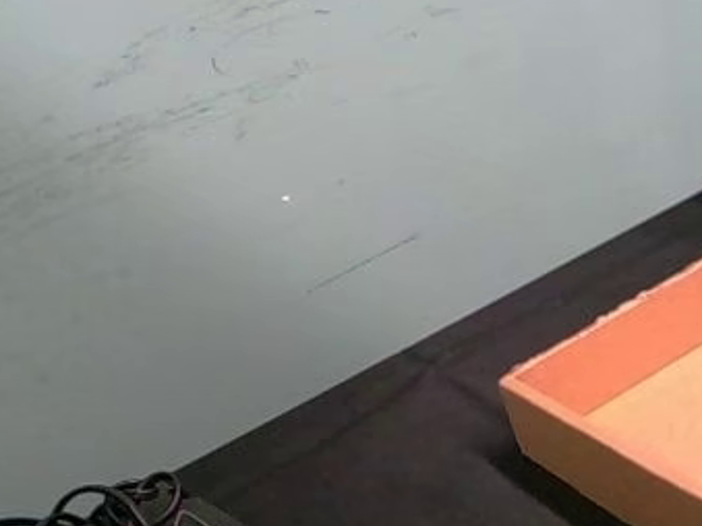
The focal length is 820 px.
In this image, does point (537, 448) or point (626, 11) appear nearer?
point (537, 448)

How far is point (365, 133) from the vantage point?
74.1cm

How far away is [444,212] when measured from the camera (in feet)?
2.593

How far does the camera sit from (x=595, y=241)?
86.8 centimetres

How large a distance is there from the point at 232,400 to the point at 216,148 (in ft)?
0.760

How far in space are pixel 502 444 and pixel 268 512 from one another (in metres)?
0.114

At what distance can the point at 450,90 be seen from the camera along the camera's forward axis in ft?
2.508

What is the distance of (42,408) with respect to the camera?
68.1cm

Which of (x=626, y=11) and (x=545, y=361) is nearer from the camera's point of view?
(x=545, y=361)

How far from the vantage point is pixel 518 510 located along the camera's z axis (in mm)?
333

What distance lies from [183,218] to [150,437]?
8.03 inches

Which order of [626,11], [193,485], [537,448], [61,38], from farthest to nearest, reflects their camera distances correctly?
[626,11]
[61,38]
[193,485]
[537,448]

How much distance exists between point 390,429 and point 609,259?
184mm

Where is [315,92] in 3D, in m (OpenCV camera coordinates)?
(-0.032, -0.146, 0.715)

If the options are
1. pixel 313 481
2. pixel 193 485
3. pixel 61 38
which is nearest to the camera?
pixel 313 481

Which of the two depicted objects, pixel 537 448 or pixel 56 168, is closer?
pixel 537 448

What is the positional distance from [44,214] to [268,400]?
0.266m

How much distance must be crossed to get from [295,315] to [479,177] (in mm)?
220

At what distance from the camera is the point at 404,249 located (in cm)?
78.2

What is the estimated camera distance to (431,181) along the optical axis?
77.8 centimetres

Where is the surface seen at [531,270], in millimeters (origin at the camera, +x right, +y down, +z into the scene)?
(181, 9, 845)

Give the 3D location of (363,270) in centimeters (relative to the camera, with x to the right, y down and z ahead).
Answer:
(1.0, 0.8, 77.0)

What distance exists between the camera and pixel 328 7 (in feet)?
2.309
